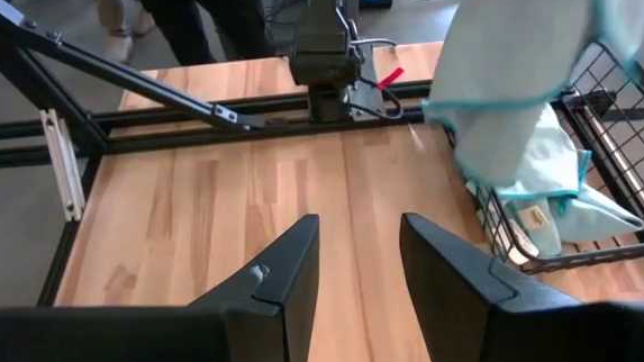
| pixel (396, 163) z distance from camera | 52.5 centimeters |
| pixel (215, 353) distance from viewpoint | 3.4 centimeters |
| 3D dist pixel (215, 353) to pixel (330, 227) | 44.8 centimeters |
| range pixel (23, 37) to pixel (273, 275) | 48.2 centimeters |
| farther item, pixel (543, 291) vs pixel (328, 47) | Pixel (328, 47) |
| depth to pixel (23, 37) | 39.4 centimeters |
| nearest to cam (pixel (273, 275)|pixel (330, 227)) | Pixel (273, 275) |
